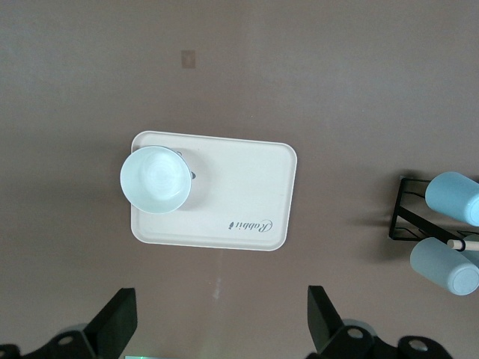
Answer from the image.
Which horizontal direction in the frame leads the light blue cup located at (453, 196) to the bowl located at (156, 180)?
[A] left
[B] right
A
Quick one: in the image, is the tray located at (239, 188) right of the bowl located at (156, 180) or left of it?
[A] right
[B] left
A
Can you confirm whether the bowl located at (156, 180) is narrower than 5 centimetres?
[A] No
[B] Yes
A
